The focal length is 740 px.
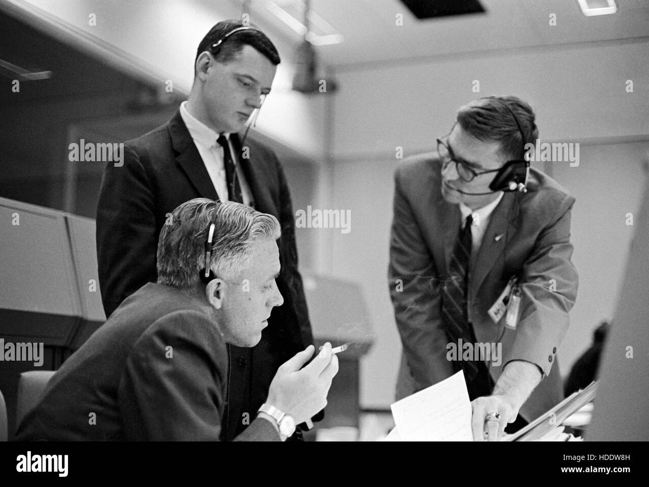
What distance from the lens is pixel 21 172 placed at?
216 cm

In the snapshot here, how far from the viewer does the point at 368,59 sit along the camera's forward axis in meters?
2.12

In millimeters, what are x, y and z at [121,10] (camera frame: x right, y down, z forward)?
(-581, -666, 2124)

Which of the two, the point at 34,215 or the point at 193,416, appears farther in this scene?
the point at 34,215

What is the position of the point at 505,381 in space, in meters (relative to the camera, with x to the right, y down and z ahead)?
(0.47, 0.36, 1.92)

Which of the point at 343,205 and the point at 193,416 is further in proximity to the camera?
the point at 343,205

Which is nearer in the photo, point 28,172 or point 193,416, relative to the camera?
point 193,416

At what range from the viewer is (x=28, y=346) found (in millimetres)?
2063

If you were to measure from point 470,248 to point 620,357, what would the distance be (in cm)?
81

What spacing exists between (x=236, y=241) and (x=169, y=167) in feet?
1.39

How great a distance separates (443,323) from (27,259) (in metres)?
1.17

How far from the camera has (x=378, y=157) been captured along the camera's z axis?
6.88 feet

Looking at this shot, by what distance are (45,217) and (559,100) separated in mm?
1457

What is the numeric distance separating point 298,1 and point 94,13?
0.58 m

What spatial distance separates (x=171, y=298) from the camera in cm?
157

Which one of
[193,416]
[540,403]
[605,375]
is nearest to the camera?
[605,375]

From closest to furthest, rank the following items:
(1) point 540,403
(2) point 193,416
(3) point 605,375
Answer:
(3) point 605,375 < (2) point 193,416 < (1) point 540,403

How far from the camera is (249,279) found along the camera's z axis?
1.68 meters

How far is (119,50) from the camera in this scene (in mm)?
2167

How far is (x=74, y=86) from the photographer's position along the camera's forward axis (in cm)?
220

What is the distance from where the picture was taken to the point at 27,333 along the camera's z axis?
2075 mm

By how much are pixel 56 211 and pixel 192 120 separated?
1.60 feet

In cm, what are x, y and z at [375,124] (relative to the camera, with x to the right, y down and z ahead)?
(14, -34, 211)
